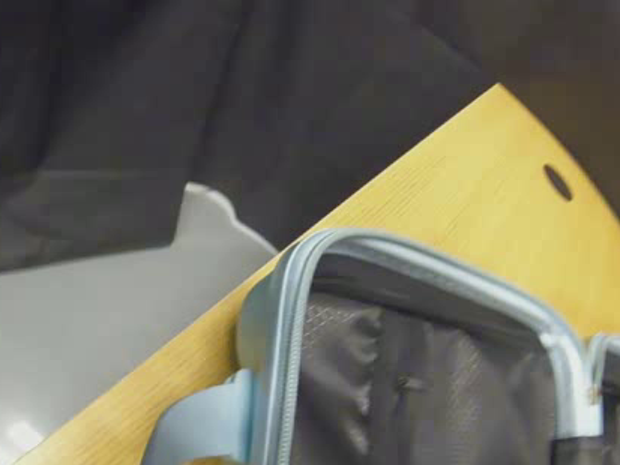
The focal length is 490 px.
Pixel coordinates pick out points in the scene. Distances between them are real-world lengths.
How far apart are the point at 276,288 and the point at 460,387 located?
0.127 metres

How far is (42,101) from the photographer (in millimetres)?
600

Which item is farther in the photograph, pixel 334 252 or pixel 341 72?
pixel 341 72

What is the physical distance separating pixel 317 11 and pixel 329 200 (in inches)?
16.61

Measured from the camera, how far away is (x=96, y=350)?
0.794 metres

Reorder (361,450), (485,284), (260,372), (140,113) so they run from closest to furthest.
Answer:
(260,372), (361,450), (485,284), (140,113)

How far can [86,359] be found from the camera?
0.775m

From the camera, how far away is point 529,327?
267 millimetres

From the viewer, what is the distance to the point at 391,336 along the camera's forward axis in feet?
0.783

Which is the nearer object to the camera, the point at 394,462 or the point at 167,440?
the point at 167,440

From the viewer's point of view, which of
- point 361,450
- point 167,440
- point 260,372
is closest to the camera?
point 167,440

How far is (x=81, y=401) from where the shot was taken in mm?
728

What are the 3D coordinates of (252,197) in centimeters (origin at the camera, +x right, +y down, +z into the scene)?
(-12.3, -8.9, 107.0)

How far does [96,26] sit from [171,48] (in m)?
0.172

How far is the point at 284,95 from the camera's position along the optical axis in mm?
881

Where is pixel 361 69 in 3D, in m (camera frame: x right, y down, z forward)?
(0.105, -0.314, 0.782)

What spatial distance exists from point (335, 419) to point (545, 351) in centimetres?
15.5

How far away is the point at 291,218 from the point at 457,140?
0.599m

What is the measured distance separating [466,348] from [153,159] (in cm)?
76.7

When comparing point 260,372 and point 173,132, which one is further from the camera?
point 173,132

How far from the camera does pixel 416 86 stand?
0.755 m

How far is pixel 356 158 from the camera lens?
2.945ft

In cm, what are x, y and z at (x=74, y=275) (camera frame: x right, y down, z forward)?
(-45.7, 8.4, 85.4)
